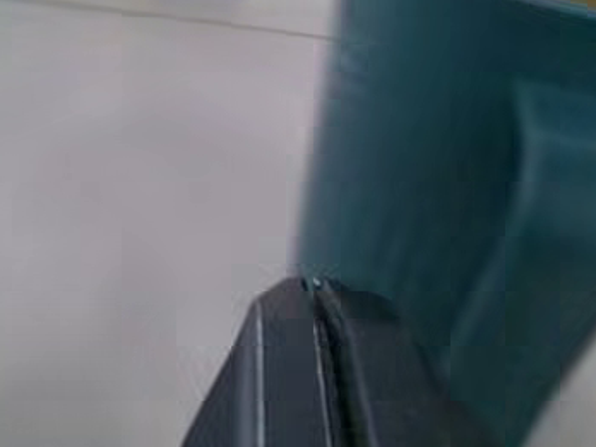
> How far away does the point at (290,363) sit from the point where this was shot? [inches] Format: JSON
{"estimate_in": 2.7}
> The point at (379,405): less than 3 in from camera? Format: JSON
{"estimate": true}
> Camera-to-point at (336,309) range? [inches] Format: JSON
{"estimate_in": 3.1}
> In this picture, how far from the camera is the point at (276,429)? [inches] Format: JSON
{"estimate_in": 2.4}
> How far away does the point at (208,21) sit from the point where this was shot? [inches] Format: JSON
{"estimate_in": 12.8}
